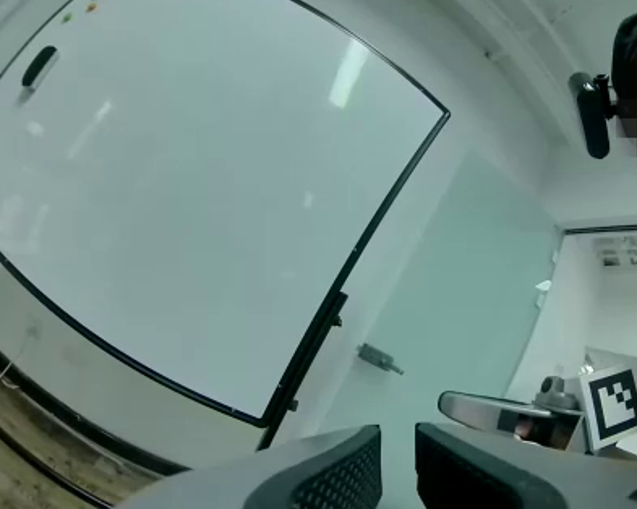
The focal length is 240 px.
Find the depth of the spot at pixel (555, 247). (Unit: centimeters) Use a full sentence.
The distance between the lens and the spot at pixel (555, 247) is 106.6 centimeters.

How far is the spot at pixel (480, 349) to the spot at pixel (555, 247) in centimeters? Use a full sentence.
The real-world distance between the spot at pixel (480, 349) and the spot at pixel (555, 247) is approximately 84.1 centimeters.

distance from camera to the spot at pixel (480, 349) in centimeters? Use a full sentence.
Relative to the camera, the spot at pixel (480, 349) sits at a depth of 98.9 centimeters.

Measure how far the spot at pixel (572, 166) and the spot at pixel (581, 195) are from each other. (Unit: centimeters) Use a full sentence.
The spot at pixel (572, 166) and the spot at pixel (581, 195) sit about 34.6 centimeters from each other.

